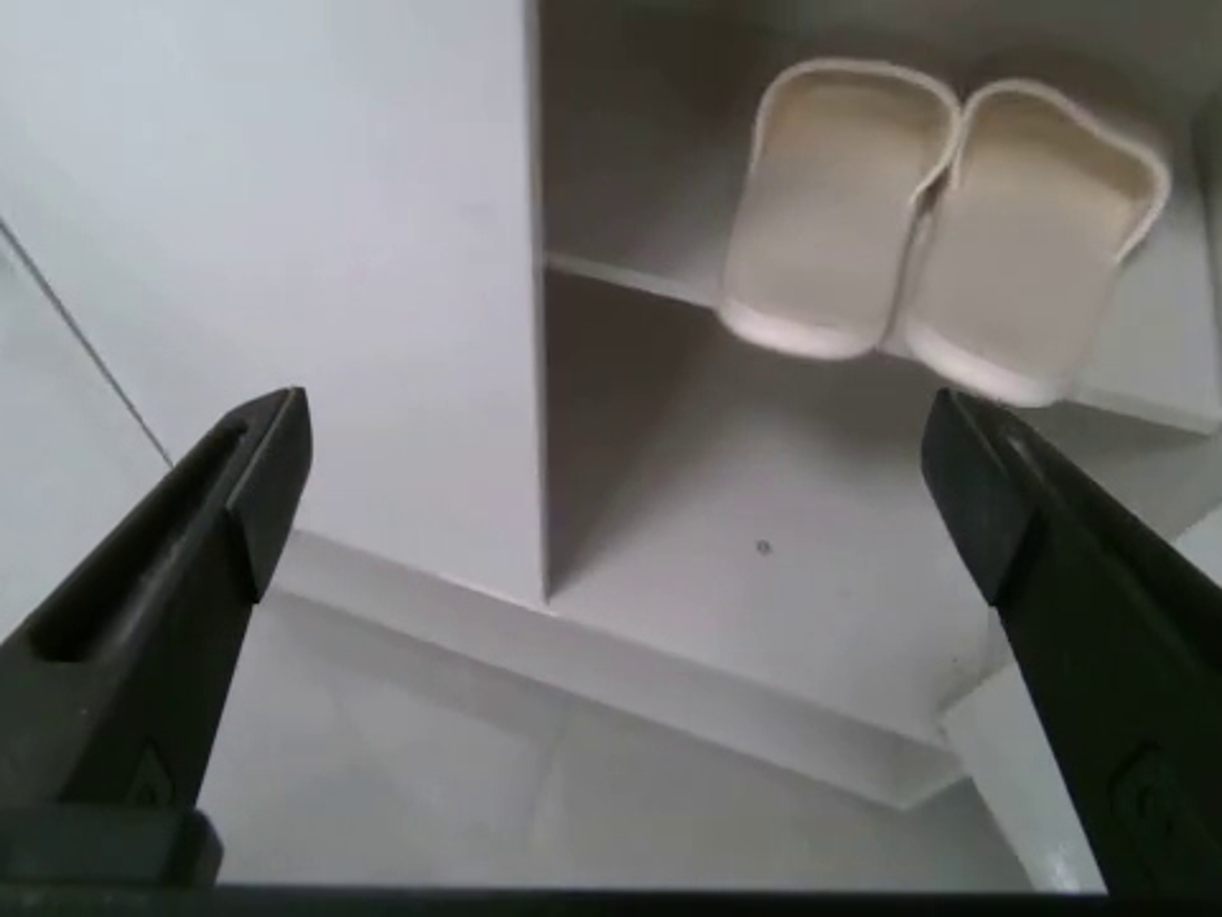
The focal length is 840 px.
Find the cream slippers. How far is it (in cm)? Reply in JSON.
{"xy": [940, 230], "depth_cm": 36.3}
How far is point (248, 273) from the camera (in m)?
0.345
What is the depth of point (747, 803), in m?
0.605
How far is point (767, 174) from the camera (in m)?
0.380
